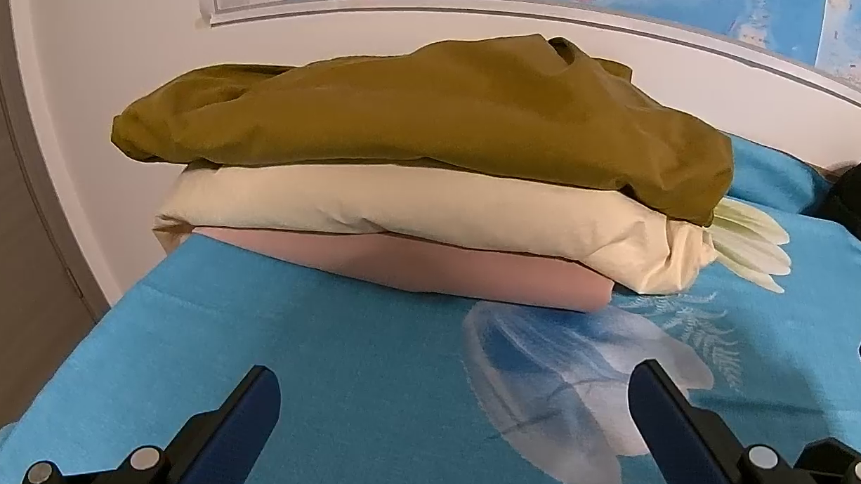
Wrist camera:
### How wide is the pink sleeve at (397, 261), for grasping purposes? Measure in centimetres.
2.8 centimetres.

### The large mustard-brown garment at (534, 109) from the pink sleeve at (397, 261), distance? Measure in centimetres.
10.9 centimetres.

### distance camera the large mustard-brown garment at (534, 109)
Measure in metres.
0.215 metres.

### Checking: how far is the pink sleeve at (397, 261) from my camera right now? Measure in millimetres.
230 millimetres.

